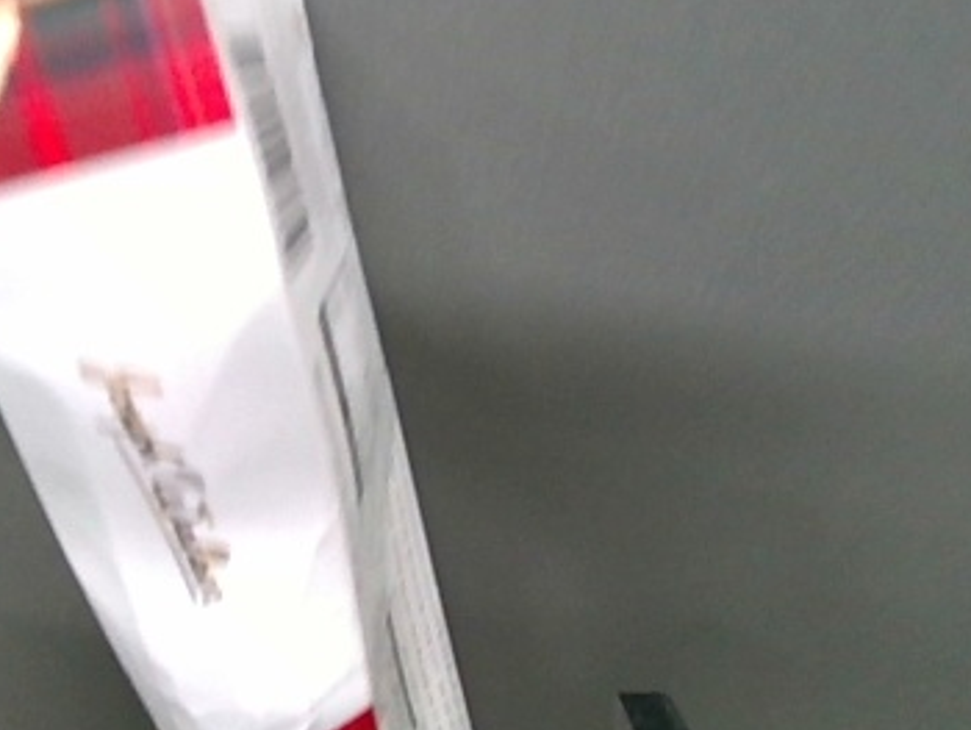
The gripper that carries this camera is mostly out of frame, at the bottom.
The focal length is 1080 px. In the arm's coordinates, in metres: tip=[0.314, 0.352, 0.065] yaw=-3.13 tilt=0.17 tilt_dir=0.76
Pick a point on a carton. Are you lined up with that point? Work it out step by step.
Carton: at (206, 509)
Going straight down, the gripper lands at: (351, 512)
Offset right in the image ≈ -0.006 m
Offset up in the image ≈ 0.041 m
Image right, in the arm's axes = (cos(yaw), sin(yaw)) = (cos(-3.13), sin(-3.13)) = (-1.000, -0.012)
Image up, in the arm's axes = (-sin(yaw), cos(yaw)) = (0.012, -1.000)
Move = offset right · image right + offset up · image up = -0.006 · (-1.000, -0.012) + 0.041 · (0.012, -1.000) = (0.006, -0.041) m
Target = tip + move = (0.314, 0.352) + (0.006, -0.041) = (0.320, 0.311) m
Length of the move = √(0.006² + (-0.041)²) = 0.041 m
Lined up (within 0.02 m)? 0.041 ≥ 0.02, so no
